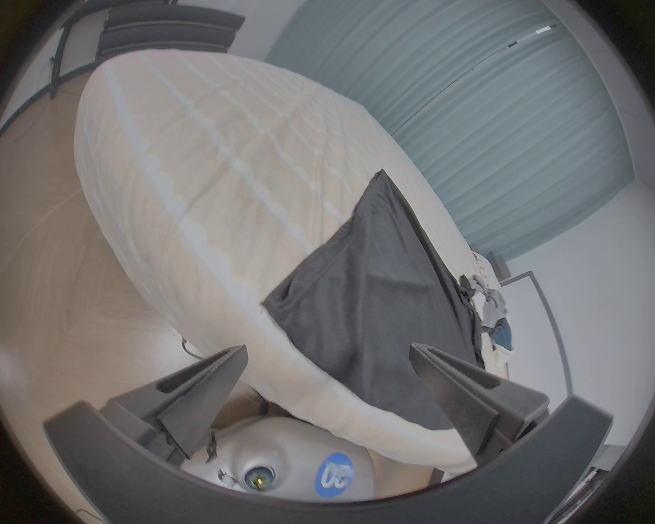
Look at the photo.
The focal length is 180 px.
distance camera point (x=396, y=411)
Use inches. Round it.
6 inches from the camera.
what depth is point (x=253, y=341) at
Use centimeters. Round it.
It's 12 centimeters away.
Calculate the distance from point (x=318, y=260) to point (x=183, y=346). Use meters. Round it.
Approximately 0.46 meters.
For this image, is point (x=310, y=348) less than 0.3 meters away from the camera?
yes
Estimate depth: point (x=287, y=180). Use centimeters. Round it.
Maybe 19 centimeters.
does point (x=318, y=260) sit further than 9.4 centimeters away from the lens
yes
